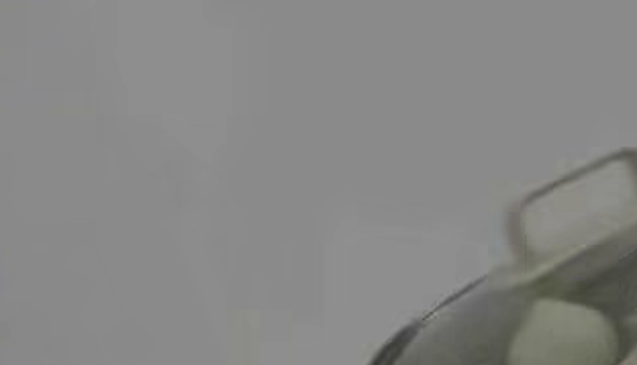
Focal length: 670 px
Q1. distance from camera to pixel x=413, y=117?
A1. 656 millimeters

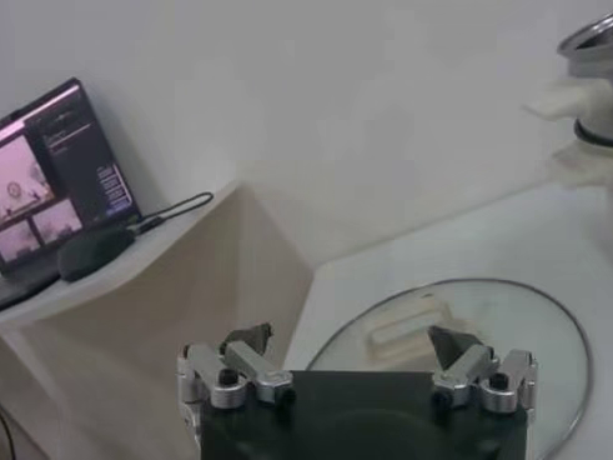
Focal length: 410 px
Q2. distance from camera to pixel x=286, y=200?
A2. 719 millimeters

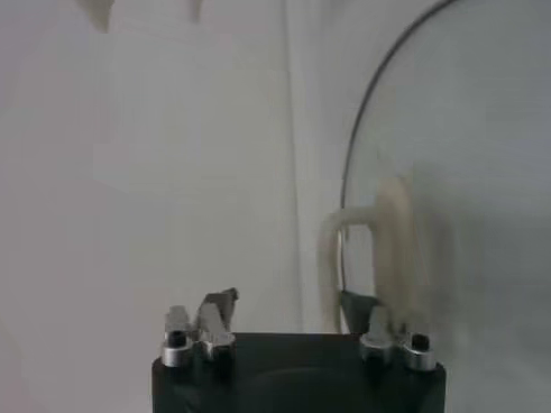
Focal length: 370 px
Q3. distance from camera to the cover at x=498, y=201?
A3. 158 millimeters

